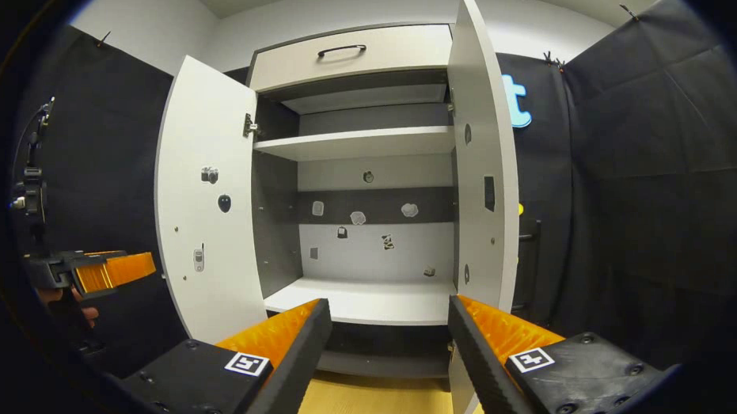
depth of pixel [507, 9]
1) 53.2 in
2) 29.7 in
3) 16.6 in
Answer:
3)
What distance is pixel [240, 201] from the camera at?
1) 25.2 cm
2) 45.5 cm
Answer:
1)
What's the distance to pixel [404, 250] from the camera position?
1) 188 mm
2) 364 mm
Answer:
2)
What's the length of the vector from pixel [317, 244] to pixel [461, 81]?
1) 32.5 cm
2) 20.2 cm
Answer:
1)
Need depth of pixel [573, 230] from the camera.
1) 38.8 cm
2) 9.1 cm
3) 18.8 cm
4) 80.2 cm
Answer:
1)
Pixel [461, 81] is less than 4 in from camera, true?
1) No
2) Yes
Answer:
1)
